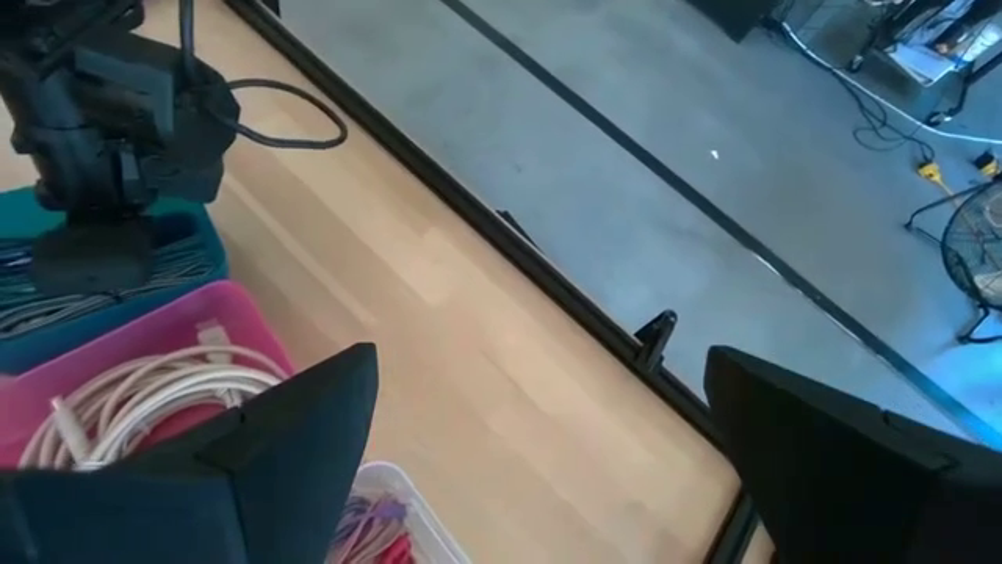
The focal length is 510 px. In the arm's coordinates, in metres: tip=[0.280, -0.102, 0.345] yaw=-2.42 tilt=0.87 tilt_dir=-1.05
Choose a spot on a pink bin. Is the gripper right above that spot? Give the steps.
Pink bin: pixel (216, 304)
Where the gripper would land: (417, 494)
Error right in the picture ≈ -0.172 m
Error up in the picture ≈ 0.138 m
Picture right, in the arm's axes = (cos(yaw), sin(yaw)) = (cos(-2.42), sin(-2.42)) = (-0.751, -0.661)
Picture up, in the arm's axes = (-sin(yaw), cos(yaw)) = (0.661, -0.751)
Move = error right * picture right + error up * picture up = -0.172 * (-0.751, -0.661) + 0.138 * (0.661, -0.751) = (0.220, 0.010) m
New position = tip + move = (0.280, -0.102) + (0.220, 0.010) = (0.500, -0.092) m
Distance to move = sqrt(0.220^2 + 0.010^2) = 0.220 m
Lined up (within 0.02 m)? 0.220 >= 0.02, so no
